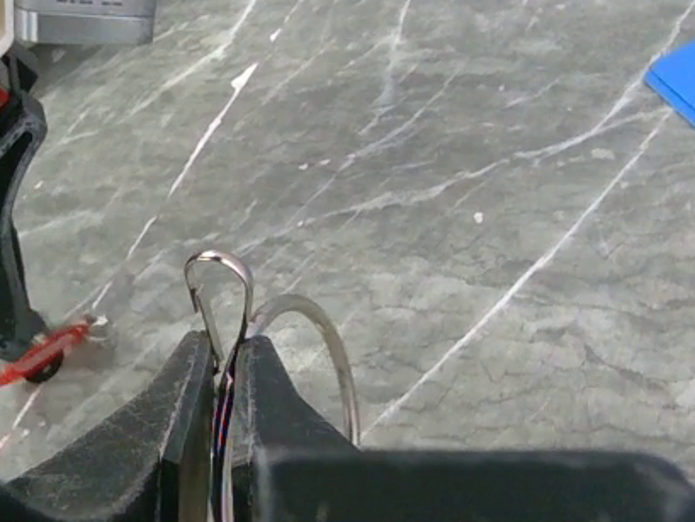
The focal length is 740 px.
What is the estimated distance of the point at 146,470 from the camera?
0.256ft

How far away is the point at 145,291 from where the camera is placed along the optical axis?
0.340 metres

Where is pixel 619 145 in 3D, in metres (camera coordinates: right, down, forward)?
(0.106, -0.046, 0.306)

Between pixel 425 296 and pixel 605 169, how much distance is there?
3.42 inches

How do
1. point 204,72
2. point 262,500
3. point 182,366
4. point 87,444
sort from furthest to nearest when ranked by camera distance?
point 204,72 > point 182,366 > point 87,444 > point 262,500

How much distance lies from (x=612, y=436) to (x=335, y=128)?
0.641 ft

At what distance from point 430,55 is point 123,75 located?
20.5cm

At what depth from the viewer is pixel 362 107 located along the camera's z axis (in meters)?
0.368

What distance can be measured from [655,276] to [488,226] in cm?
6.3

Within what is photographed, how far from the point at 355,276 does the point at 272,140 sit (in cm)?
10.5

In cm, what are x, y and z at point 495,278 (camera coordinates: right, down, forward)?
(5.4, 0.6, 28.7)

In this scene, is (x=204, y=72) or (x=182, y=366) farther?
(x=204, y=72)

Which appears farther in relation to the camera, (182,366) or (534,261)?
(534,261)

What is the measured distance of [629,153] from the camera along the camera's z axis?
0.303 metres

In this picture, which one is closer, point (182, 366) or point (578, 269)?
point (182, 366)

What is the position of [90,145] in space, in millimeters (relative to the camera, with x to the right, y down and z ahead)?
(-154, -69, 425)

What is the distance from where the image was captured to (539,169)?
312 millimetres

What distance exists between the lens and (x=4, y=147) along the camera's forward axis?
0.221 metres

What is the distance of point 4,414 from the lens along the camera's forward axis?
1.053ft

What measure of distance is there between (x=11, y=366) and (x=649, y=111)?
0.980ft

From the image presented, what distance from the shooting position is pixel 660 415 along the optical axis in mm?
240

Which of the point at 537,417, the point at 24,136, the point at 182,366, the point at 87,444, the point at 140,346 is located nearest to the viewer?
the point at 87,444

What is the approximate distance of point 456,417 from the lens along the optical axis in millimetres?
258
